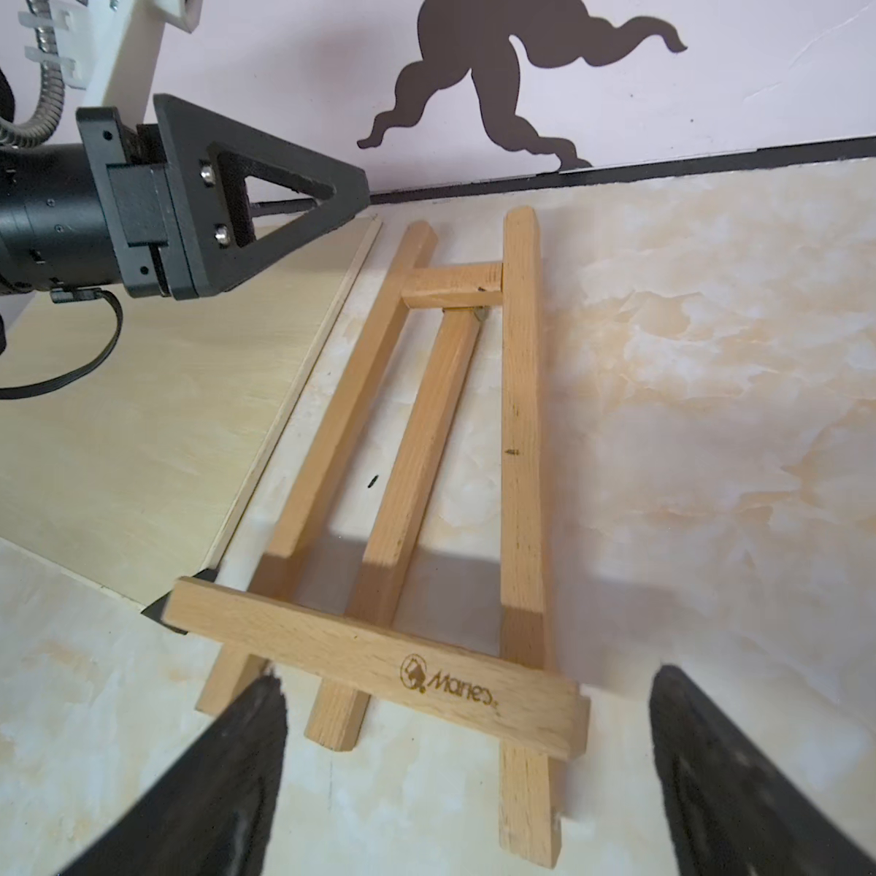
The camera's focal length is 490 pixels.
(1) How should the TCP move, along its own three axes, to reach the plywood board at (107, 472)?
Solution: The gripper should go 0.274 m left, 0.110 m down and 0.251 m forward.
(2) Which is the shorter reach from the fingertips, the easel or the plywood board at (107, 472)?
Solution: The easel is nearer.
